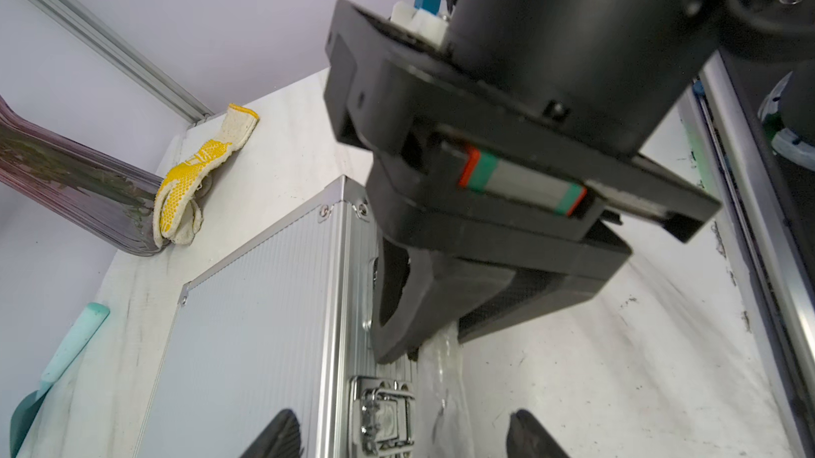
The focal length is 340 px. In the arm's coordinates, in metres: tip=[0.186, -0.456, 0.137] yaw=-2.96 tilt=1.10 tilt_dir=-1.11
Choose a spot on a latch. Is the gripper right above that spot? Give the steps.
Latch: pixel (382, 422)
Where the gripper would land: (516, 444)
Gap right in the picture ≈ -0.024 m
Gap up in the picture ≈ 0.004 m
Picture right, in the arm's axes = (cos(yaw), sin(yaw)) = (cos(-2.96), sin(-2.96)) = (-0.984, -0.181)
Picture up, in the arm's axes = (-sin(yaw), cos(yaw)) = (0.181, -0.984)
Move = gap right * picture right + gap up * picture up = -0.024 * (-0.984, -0.181) + 0.004 * (0.181, -0.984) = (0.024, 0.000) m
New position = tip + move = (0.186, -0.456) + (0.024, 0.000) = (0.210, -0.456) m
Length of the move = sqrt(0.024^2 + 0.000^2) = 0.024 m
Lined up (within 0.02 m)? 0.024 >= 0.02, so no
